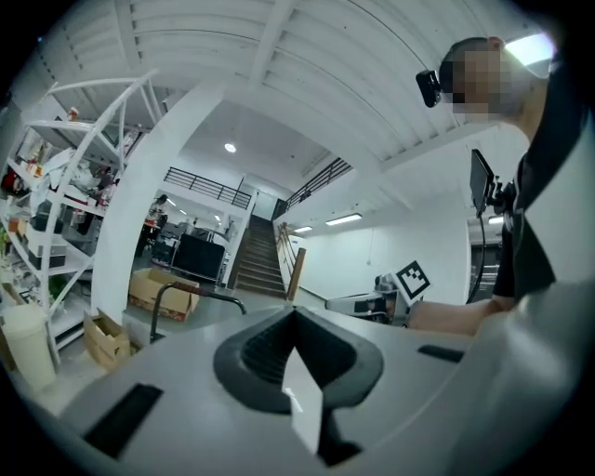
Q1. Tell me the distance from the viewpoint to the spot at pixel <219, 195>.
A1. 6.12 m.

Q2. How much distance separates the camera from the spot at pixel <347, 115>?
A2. 1.30 m.

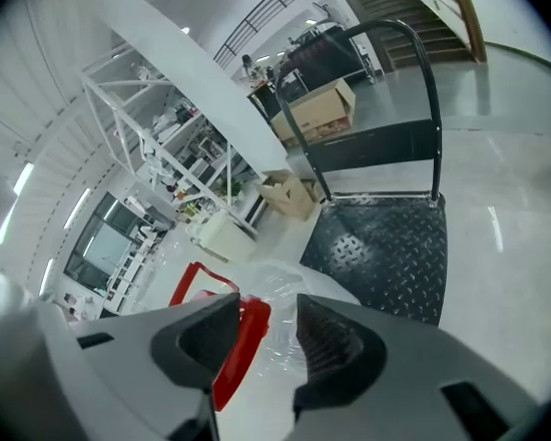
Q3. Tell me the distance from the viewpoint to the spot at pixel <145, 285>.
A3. 2.91 m.

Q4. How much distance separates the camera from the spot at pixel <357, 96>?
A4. 1.28 m.

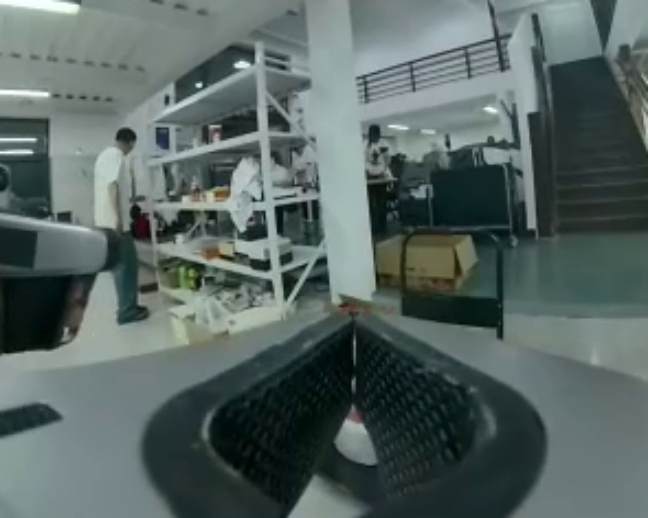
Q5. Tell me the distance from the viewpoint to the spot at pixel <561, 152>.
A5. 3.58 m.

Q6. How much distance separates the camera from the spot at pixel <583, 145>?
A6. 3.44 m.

